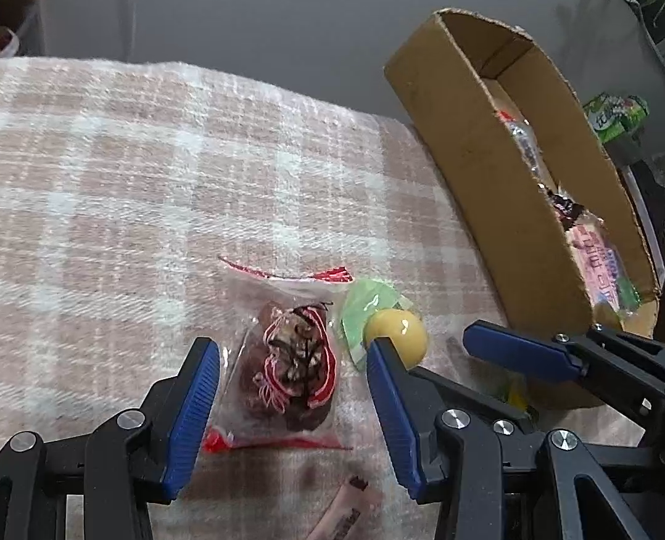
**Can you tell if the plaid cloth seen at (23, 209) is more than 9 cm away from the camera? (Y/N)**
Y

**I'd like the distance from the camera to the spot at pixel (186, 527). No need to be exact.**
The depth is 11 cm.

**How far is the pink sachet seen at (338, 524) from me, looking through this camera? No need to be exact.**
Close to 13 cm.

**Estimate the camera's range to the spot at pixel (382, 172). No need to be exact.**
About 20 cm.

